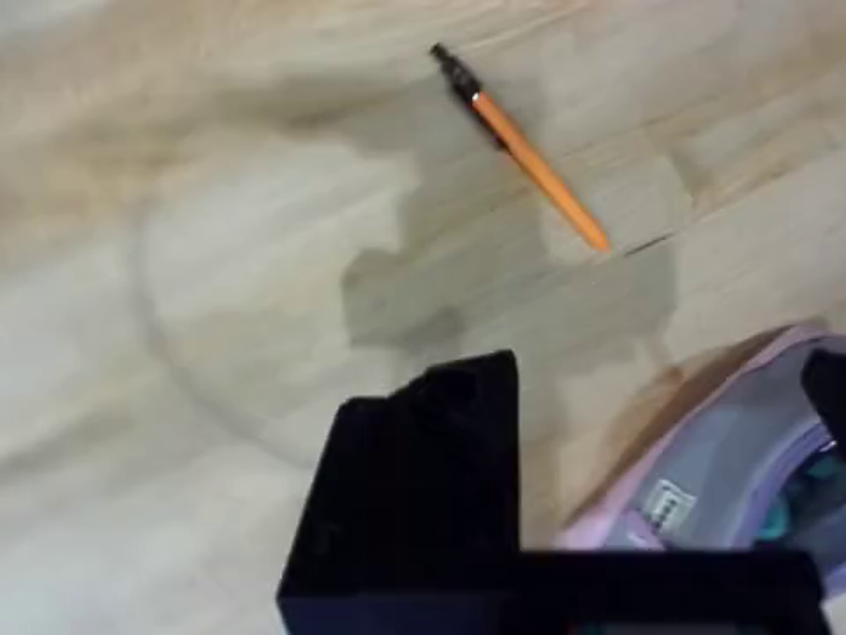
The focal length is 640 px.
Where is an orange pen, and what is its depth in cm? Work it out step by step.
Position in the image: (476, 99)
Endpoints: (433, 47), (603, 250)
Apparent size = sqrt((603 - 433)^2 + (250 - 47)^2) = 265 px
Physical size: about 14.5 cm
Depth = focal length * physical size / apparent size = 640 * 14.5 / 265 = 35.0 cm
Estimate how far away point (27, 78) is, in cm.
30.9
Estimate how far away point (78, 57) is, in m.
0.312
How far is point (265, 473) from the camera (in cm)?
36.0
